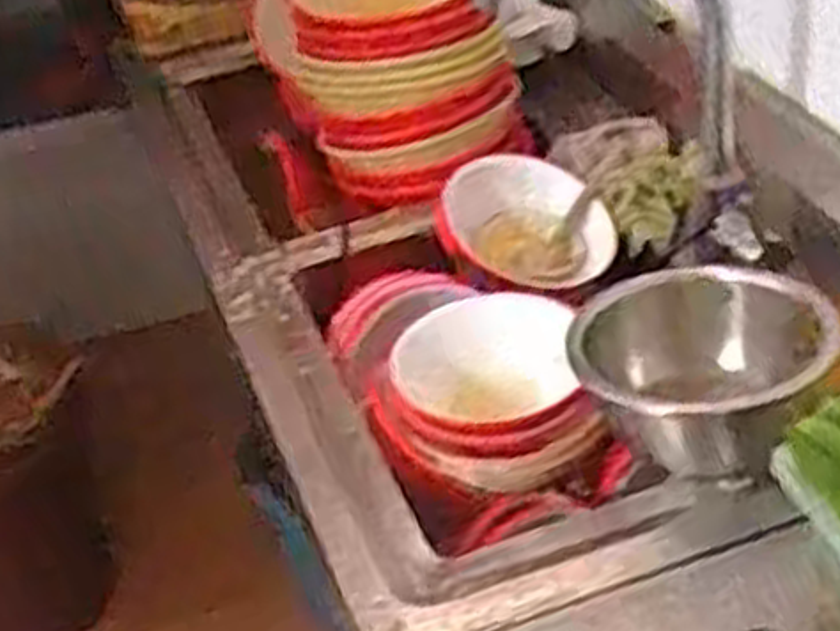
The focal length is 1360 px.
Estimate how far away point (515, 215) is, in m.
1.226
